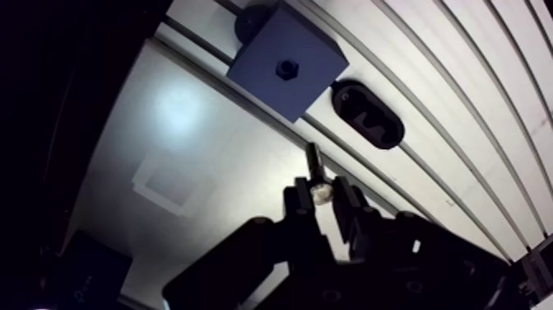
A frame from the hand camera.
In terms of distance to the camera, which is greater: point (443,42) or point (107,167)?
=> Point (107,167)
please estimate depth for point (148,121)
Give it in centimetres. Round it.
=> 36 cm
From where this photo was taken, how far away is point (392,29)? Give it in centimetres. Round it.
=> 29 cm
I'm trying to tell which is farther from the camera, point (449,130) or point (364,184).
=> Point (364,184)
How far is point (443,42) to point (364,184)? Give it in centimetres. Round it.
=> 21 cm
